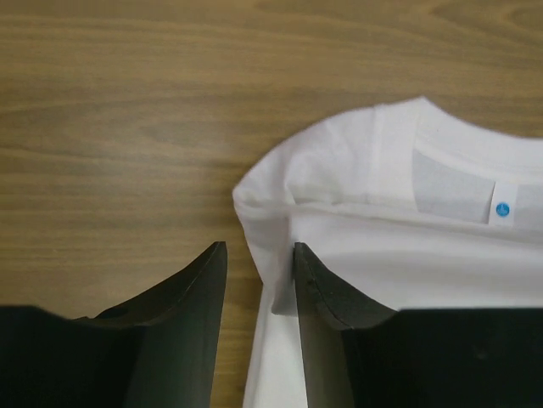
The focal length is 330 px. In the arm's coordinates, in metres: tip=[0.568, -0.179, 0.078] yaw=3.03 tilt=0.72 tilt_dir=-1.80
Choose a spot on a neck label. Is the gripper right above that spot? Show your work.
Neck label: at (503, 208)
Spot straight below the gripper: (255, 232)
Gap right in the image ≈ 0.158 m
Gap up in the image ≈ 0.008 m
Image right, in the arm's axes = (cos(yaw), sin(yaw)) = (cos(3.03), sin(3.03)) = (-0.994, 0.111)
Image up, in the arm's axes = (-sin(yaw), cos(yaw)) = (-0.111, -0.994)
Move = gap right × image right + gap up × image up = 0.158 × (-0.994, 0.111) + 0.008 × (-0.111, -0.994) = (-0.158, 0.010) m
Goal = tip + move = (0.568, -0.179) + (-0.158, 0.010) = (0.410, -0.169) m
Distance to move = √((-0.158)² + 0.010²) = 0.158 m
Lined up (within 0.02 m)? 0.158 ≥ 0.02, so no
